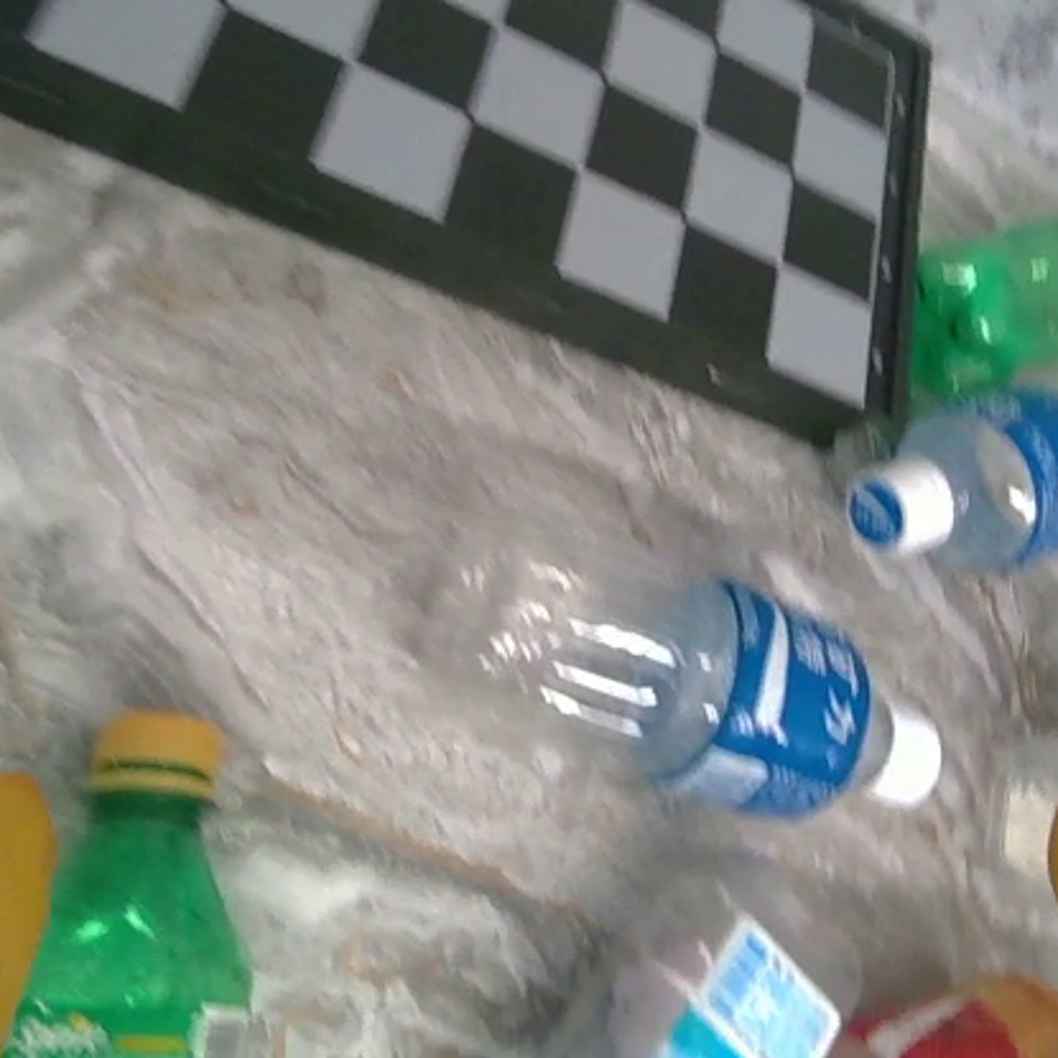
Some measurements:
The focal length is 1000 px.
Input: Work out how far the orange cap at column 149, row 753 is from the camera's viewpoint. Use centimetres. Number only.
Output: 24.0
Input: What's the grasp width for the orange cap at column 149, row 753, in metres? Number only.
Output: 0.018
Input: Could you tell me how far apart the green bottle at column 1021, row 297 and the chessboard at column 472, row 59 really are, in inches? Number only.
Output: 8.7
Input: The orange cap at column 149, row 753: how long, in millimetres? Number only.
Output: 30
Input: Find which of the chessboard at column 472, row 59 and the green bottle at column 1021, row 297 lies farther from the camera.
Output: green bottle
